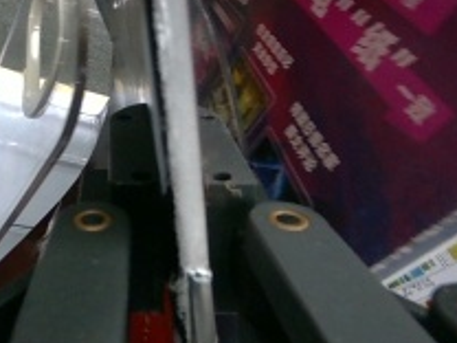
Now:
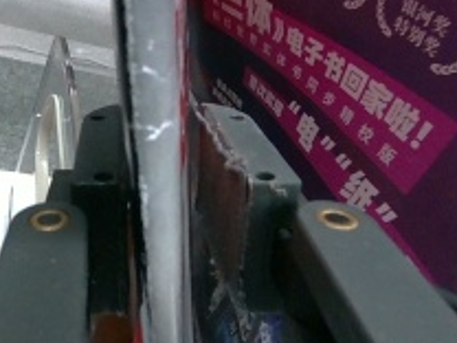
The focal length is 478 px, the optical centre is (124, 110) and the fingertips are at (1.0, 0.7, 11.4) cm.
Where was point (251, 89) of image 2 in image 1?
out of view
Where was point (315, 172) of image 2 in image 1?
[326, 37]
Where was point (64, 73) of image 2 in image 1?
out of view
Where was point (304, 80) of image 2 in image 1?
out of view
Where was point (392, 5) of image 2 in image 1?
out of view
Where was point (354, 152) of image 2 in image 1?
[375, 5]
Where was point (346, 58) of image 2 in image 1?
out of view
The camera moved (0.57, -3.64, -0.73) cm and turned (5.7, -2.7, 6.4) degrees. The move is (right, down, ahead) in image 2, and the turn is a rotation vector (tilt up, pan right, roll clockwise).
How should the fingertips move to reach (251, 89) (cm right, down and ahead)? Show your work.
Match in image 1: out of view, so can't triangulate
Depth by eye ≈ 19.9 cm
Right of the camera = (x − centre x) × depth / focal length = (251 − 124) × 19.9 / 478 = 5.3 cm
Down from the camera = (y − centre y) × depth / focal length = (89 − 110) × 19.9 / 478 = -0.9 cm
Offset = (right, down, depth) − fingertips = (5.3, -0.9, 19.9) − (1.0, 0.7, 11.4) = (4.3, -1.6, 8.5) cm
Is that point where the fingertips would close? no
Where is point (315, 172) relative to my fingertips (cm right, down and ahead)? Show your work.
Match in image 1: (326, 37)
Lens distortion: small
Without the rotation = (326, 37) rotated by (-5.7, 2.7, -6.4) degrees = (343, 61)
Shift in y = 61 − 172 = -111 px
Pixels from centre = 61 − 110 = -49 px
Depth = (focal length × move down − pixels from centre × move ahead) / shift = (478 × (-3.64) − (-49) × (-0.73)) / (-111) = (-1739.92 − 35.77) / (-111) = -1775.69 / (-111) = 16.0 cm
Right of the camera = (x − centre x) × depth / focal length = (315 − 124) × 16.0 / 478 = 6.4 cm
Down from the camera = (y − centre y) × depth / focal length = (172 − 110) × 16.0 / 478 = 2.1 cm
Offset = (right, down, depth) − fingertips = (6.4, 2.1, 16.0) − (1.0, 0.7, 11.4) = (5.4, 1.4, 4.6) cm
Is that point where the fingertips would close? no
